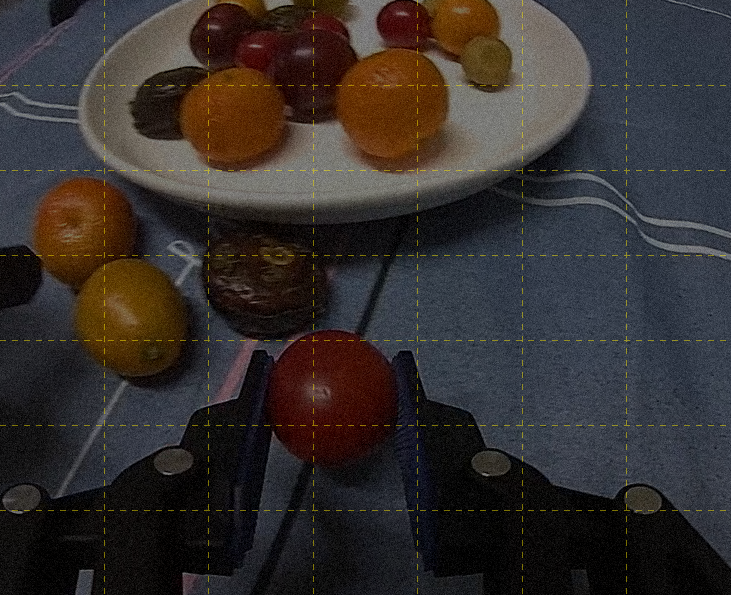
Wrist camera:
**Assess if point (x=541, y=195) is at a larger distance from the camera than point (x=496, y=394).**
Yes

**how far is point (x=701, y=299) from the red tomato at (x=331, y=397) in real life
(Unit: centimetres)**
14.8 cm

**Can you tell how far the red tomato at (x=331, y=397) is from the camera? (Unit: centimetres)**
10.3 cm

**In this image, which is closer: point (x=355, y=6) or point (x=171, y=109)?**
Point (x=171, y=109)

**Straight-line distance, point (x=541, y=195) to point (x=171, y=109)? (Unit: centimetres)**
16.8 cm

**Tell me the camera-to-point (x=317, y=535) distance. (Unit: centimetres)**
13.0 cm

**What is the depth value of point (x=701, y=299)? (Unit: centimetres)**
16.4 cm

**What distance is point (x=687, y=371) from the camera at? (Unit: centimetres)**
14.8 cm

